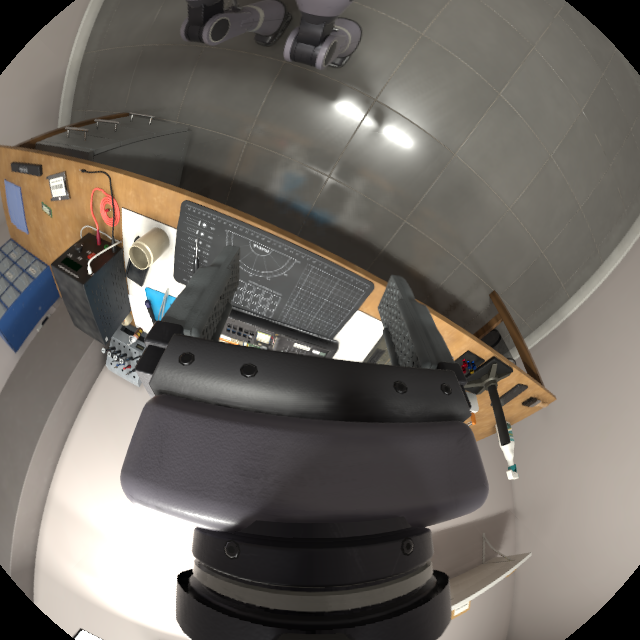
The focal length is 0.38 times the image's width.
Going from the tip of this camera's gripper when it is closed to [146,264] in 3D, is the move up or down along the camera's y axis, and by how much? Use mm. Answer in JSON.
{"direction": "up", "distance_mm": 74}

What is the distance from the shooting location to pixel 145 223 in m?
0.350

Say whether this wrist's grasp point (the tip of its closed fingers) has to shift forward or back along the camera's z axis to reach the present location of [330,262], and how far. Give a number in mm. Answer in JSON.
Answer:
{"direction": "forward", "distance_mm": 231}

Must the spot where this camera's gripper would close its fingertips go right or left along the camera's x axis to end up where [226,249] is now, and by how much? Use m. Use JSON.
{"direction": "left", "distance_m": 0.050}

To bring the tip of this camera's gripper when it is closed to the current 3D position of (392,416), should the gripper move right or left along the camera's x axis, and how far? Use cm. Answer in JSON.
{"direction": "right", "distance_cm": 2.3}

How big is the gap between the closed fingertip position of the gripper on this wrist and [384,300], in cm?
4.8

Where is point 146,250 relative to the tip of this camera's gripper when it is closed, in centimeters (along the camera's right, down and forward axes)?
(-28.5, -8.9, 16.9)

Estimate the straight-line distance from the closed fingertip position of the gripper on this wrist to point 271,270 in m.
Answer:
0.269

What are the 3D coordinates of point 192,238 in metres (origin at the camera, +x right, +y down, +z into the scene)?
(-0.223, -0.142, 0.368)

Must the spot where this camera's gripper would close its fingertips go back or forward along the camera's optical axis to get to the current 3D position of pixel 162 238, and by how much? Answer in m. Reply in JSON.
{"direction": "forward", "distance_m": 0.201}

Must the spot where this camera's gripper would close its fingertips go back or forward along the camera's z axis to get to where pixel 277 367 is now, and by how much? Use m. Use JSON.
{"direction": "back", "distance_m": 0.088}

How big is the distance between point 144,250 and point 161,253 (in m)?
0.045

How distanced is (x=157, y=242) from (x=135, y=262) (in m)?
0.058

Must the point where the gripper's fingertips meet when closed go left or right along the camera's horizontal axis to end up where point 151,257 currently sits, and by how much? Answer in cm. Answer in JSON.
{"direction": "left", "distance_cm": 28.3}

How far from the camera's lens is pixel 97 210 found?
12.82 inches

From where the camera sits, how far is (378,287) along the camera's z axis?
1.341 ft

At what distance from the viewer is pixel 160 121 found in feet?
2.233

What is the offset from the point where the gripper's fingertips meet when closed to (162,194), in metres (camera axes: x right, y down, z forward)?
(-0.264, -0.187, 0.162)

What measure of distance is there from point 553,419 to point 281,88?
2326 millimetres

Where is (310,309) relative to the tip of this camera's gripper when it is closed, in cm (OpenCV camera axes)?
(-1.4, 0.7, 30.4)
